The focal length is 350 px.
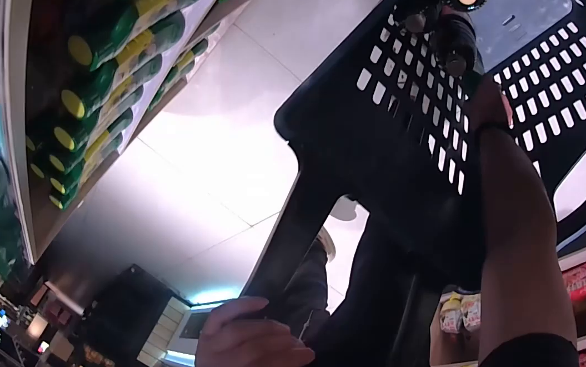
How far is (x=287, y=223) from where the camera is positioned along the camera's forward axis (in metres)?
0.337

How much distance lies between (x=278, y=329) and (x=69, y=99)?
0.344 m

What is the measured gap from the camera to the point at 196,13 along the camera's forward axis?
45.7cm

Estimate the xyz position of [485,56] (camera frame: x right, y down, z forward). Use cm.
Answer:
(47.6, -30.4, 70.4)

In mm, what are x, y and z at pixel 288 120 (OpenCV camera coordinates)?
(-5, -65, 356)

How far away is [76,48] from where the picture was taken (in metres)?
0.276

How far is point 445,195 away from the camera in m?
0.498

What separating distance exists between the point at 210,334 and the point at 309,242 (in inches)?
5.16

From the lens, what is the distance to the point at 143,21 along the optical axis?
12.73 inches

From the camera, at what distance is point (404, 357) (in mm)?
372

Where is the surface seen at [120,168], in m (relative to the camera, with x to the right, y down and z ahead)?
(-1.015, -0.089, 1.852)

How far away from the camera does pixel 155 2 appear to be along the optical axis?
327 millimetres

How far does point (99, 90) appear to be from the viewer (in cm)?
35.1

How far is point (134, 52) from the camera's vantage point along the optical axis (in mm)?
388
